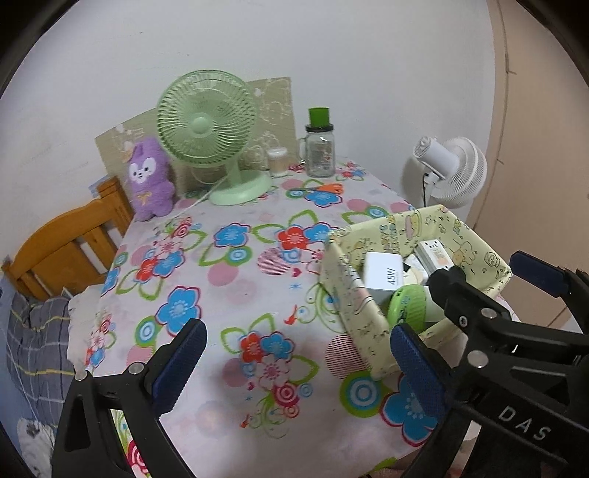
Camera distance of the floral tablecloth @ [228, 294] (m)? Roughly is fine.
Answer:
Approx. 0.33m.
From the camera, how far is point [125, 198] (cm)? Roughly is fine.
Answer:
Approx. 54cm.
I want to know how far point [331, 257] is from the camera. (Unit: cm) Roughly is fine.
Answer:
Approx. 25cm.
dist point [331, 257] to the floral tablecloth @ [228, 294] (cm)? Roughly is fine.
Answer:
Approx. 17cm.
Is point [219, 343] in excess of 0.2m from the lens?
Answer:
Yep.
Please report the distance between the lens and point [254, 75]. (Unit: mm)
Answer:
Approx. 460mm.
